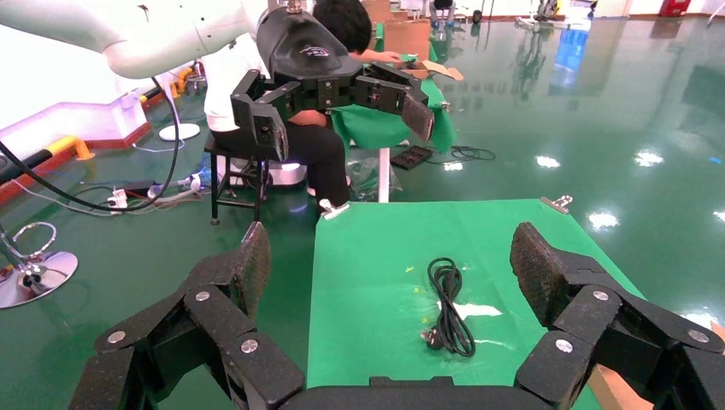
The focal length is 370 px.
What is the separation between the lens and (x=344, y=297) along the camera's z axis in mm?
661

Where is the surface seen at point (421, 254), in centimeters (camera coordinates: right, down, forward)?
(11.4, 9.1, 75.9)

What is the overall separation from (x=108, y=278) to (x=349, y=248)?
121.9cm

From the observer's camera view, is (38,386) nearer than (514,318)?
No

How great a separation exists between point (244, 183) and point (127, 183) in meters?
0.610

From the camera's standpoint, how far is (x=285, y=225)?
6.010 ft

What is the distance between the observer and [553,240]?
806 mm

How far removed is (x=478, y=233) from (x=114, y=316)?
1.287 meters

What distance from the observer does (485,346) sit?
57.8 cm

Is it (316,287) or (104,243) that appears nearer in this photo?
(316,287)

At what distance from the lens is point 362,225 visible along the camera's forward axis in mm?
838

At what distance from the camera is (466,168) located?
2.403 metres

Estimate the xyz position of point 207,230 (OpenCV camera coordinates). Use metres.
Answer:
(-0.735, 0.098, 1.734)

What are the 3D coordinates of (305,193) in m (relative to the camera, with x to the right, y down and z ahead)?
(-0.328, -0.087, 2.065)

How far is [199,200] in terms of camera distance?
6.347 feet

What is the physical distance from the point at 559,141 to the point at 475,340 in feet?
8.255

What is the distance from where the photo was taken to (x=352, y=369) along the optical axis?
54.6 centimetres

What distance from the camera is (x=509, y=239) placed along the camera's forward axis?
2.623ft

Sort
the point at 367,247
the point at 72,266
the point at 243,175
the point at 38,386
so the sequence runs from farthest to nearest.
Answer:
the point at 243,175 > the point at 72,266 > the point at 38,386 > the point at 367,247

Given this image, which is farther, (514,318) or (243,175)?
(243,175)

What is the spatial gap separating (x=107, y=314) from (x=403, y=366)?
124.9cm

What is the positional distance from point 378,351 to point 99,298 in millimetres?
1301

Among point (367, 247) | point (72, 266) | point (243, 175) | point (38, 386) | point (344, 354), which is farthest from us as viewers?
point (243, 175)
